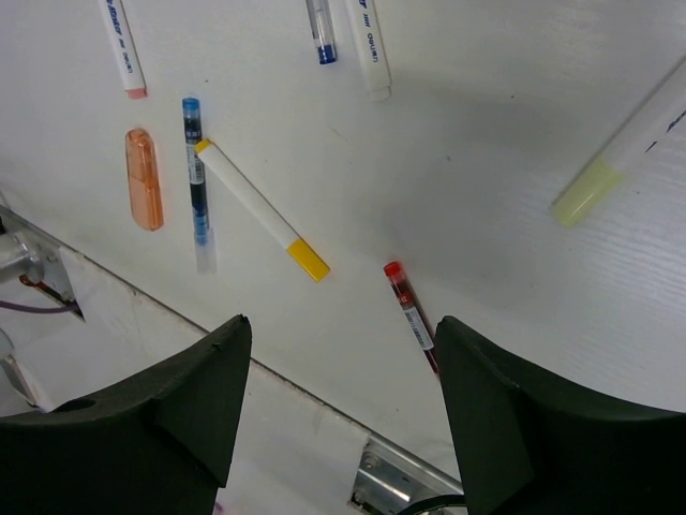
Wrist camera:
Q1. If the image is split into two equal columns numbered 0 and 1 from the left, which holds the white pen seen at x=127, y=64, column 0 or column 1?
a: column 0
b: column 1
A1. a

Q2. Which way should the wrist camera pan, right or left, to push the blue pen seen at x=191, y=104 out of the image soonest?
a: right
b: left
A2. a

